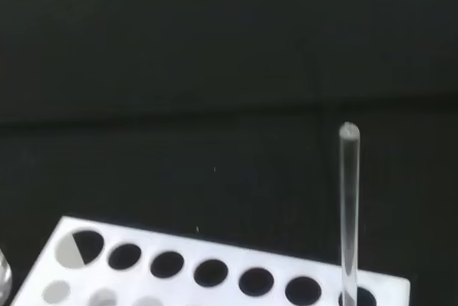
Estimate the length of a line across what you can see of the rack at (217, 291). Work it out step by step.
Actual span: about 23.2 cm
Edges: (24, 282), (409, 282)
Span in pixels = 409 - 24 = 385 px
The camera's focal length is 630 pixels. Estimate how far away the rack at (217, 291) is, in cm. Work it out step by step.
Depth = focal length * actual span / span in pixels = 630 * 23.2 / 385 = 38.0 cm
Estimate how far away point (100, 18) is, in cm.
75.7
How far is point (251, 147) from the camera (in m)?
0.581
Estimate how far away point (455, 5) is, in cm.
72.7
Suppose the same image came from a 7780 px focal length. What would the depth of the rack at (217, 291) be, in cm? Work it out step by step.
Depth = focal length * actual span / span in pixels = 7780 * 23.2 / 385 = 468.8 cm
